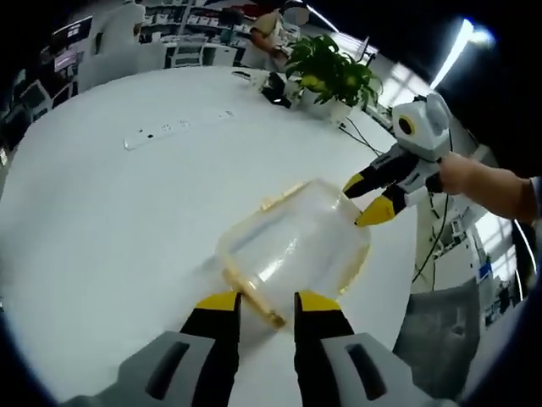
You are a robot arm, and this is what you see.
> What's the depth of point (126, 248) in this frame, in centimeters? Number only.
15.8
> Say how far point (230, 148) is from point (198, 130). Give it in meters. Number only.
0.086
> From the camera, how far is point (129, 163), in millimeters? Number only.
219
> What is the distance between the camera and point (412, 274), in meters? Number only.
0.301
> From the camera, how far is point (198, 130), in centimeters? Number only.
31.9
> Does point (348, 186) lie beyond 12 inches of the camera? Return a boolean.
False
